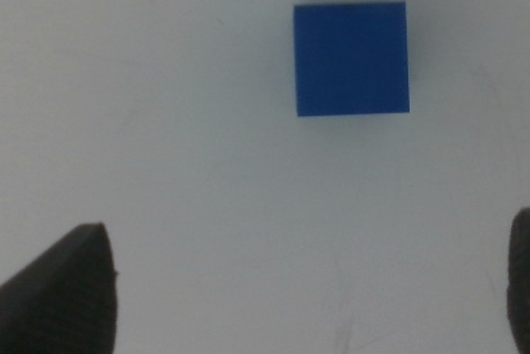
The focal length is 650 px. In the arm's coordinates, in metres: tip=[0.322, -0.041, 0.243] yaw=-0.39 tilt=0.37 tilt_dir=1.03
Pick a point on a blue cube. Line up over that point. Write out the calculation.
Blue cube: pixel (348, 35)
Spot straight below the gripper: (284, 157)
Offset right in the picture ~ 0.028 m
Offset up in the picture ~ 0.057 m
Picture right, in the arm's axes = (cos(yaw), sin(yaw)) = (cos(-0.39), sin(-0.39)) = (0.925, -0.380)
Picture up, in the arm's axes = (-sin(yaw), cos(yaw)) = (0.380, 0.925)
Move = offset right * picture right + offset up * picture up = 0.028 * (0.925, -0.380) + 0.057 * (0.380, 0.925) = (0.048, 0.042) m
New position = tip + move = (0.322, -0.041) + (0.048, 0.042) = (0.370, 0.001) m
Distance to move = sqrt(0.048**2 + 0.042**2) = 0.064 m
Lined up to begin with (within 0.02 m)? 0.064 >= 0.02, so no
